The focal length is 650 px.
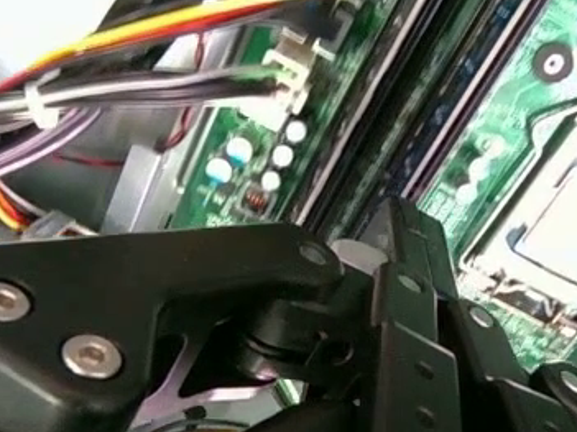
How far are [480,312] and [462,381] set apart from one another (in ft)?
0.08

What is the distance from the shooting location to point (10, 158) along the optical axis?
16.3cm

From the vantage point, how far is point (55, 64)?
0.15 m

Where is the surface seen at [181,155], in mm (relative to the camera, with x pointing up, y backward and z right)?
(20, -225, -35)

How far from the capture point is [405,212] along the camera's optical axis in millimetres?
163

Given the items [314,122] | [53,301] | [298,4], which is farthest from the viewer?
[314,122]

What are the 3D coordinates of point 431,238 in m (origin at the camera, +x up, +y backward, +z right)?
(-0.006, -0.155, 0.034)

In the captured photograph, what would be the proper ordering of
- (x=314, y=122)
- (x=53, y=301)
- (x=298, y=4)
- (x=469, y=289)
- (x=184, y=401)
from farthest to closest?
(x=469, y=289) → (x=314, y=122) → (x=298, y=4) → (x=184, y=401) → (x=53, y=301)

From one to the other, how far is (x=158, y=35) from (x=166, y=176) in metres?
0.09

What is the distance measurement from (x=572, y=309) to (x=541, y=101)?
7.4cm

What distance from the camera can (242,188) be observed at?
212 mm

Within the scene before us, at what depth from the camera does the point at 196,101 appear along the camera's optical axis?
162mm

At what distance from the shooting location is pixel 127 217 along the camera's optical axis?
0.23 meters

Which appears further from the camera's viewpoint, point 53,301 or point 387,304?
point 387,304

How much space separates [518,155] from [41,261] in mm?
155

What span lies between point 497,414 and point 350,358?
0.090 feet

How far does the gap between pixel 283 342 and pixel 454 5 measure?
4.40 inches

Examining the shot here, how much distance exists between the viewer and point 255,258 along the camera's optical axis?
0.11 metres

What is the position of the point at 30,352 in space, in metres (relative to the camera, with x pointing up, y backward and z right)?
(-0.015, -0.072, -0.028)

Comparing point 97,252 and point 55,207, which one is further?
point 55,207

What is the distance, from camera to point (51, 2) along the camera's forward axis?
0.22 m

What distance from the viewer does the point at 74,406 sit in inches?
2.73

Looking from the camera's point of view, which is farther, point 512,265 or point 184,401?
point 512,265
